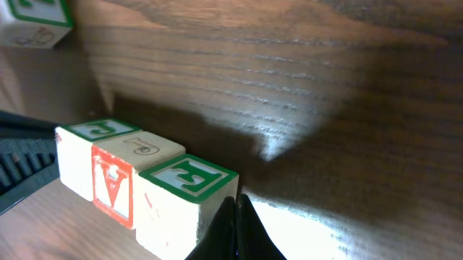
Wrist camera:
Operator: Tell me whether the green-marked cube at <32, 18> sits left of the fingers. Return a boolean.
Robot: True
Operator: Quick check: fingertips to the green-marked cube at <32, 18>, along the approach axis, how far (cm)? Number only.
Robot: 6.2
